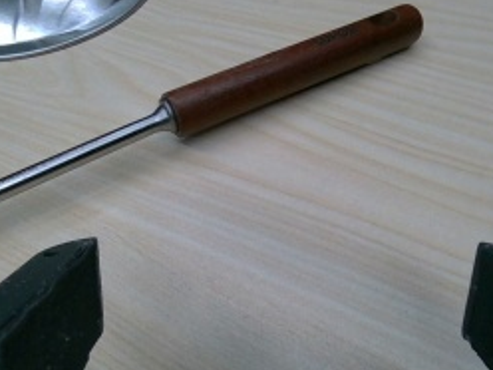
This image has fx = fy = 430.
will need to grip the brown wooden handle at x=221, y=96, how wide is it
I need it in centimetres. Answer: 1.7 centimetres, roughly.
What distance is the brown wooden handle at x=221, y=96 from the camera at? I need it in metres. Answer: It's about 0.165 metres away.
